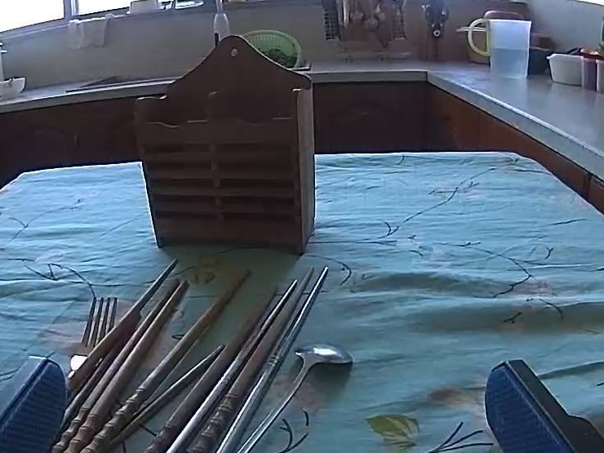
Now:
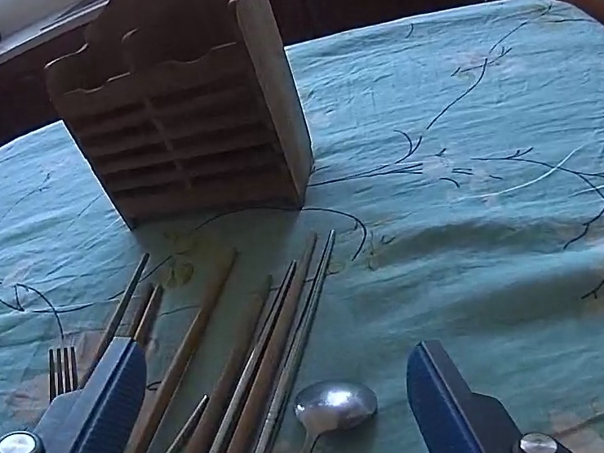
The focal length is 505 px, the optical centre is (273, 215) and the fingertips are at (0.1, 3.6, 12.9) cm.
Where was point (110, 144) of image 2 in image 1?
[171, 171]
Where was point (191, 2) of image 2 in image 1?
[257, 86]
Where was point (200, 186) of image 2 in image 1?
[229, 221]
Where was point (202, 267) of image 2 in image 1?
[220, 275]
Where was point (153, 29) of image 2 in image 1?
[227, 96]
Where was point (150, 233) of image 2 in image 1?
[177, 250]
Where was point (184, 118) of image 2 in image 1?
[236, 165]
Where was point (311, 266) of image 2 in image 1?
[308, 285]
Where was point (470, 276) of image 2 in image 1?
[425, 302]
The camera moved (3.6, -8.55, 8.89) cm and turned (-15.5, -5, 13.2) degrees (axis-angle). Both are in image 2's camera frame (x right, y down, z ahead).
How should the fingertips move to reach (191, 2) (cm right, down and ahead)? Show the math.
Same point in image 1: (257, 86)
Lens distortion: too large to triangulate
Depth ≈ 30.3 cm
Right of the camera ≈ -5.3 cm
Down from the camera ≈ -13.8 cm
Offset = (right, down, depth) - fingertips = (-5.3, -13.8, 30.3) - (0.1, 3.6, 12.9) = (-5.4, -17.4, 17.4) cm
Between the fingers? no
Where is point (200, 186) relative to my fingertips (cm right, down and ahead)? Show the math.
Same point in image 1: (229, 221)
Lens distortion: small
With the camera's turn undone = (229, 221) rotated by (15.5, 5, -13.2) degrees = (259, 88)
Shift in y = 88 - 186 = -98 px
Pixels from centre = 88 - 215 = -127 px
Depth = (focal length * move down - pixels from centre * move ahead) / shift = (505 * (-8.55) - (-127) * 8.89) / (-98) = (-4317.75 - (-1129.03)) / (-98) = -3188.72 / (-98) = 32.5 cm
Right of the camera = (x - centre x) * depth / focal length = (200 - 273) * 32.5 / 505 = -4.7 cm
Down from the camera = (y - centre y) * depth / focal length = (186 - 215) * 32.5 / 505 = -1.9 cm
Offset = (right, down, depth) - fingertips = (-4.7, -1.9, 32.5) - (0.1, 3.6, 12.9) = (-4.8, -5.5, 19.6) cm
Between the fingers? no
